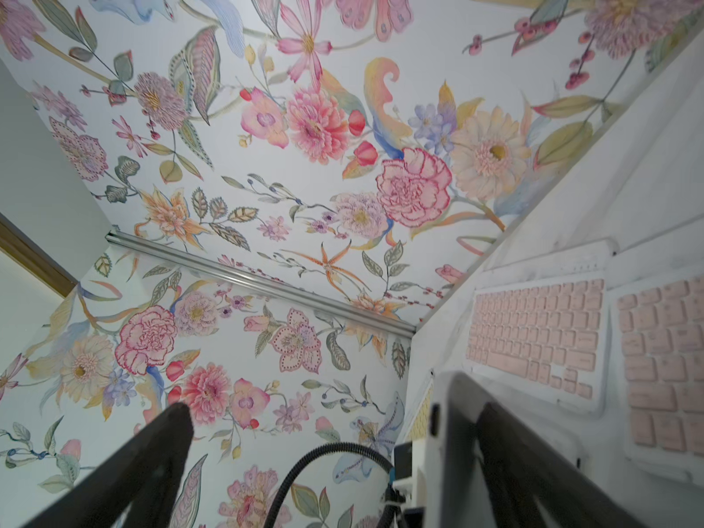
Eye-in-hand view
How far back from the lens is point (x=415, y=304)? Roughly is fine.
Approximately 770 mm.
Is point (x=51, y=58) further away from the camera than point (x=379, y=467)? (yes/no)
no
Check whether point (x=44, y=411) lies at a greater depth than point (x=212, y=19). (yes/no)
yes
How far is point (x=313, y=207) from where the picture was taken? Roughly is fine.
Maybe 592 mm.
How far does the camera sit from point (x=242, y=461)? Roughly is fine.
666 mm from the camera.
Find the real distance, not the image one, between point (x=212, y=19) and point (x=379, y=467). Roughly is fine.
roughly 852 mm
